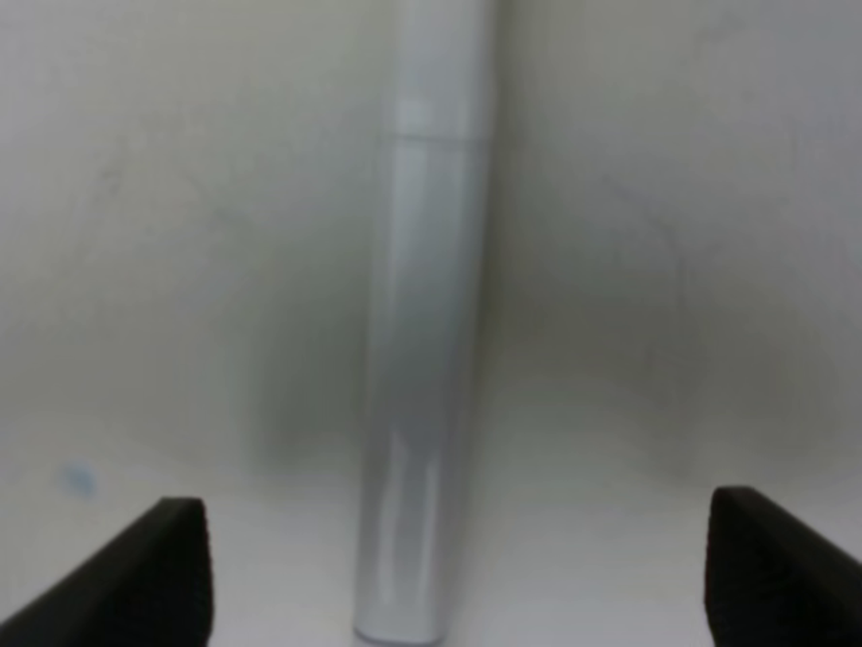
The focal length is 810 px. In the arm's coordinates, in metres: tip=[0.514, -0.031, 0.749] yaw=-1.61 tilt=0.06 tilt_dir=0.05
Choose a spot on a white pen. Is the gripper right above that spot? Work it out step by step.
White pen: pixel (423, 337)
Going straight down, the gripper lands at: (457, 465)
Gap right in the picture ≈ -0.006 m
Gap up in the picture ≈ 0.023 m
Picture right, in the arm's axes = (cos(yaw), sin(yaw)) = (cos(-1.61), sin(-1.61)) = (-0.039, -0.999)
Picture up, in the arm's axes = (-sin(yaw), cos(yaw)) = (0.999, -0.039)
Move = gap right × picture right + gap up × picture up = -0.006 × (-0.039, -0.999) + 0.023 × (0.999, -0.039) = (0.023, 0.005) m
Target = tip + move = (0.514, -0.031) + (0.023, 0.005) = (0.537, -0.026) m
Distance to move = √(0.023² + 0.005²) = 0.024 m
Lined up (within 0.02 m)? 0.024 ≥ 0.02, so no
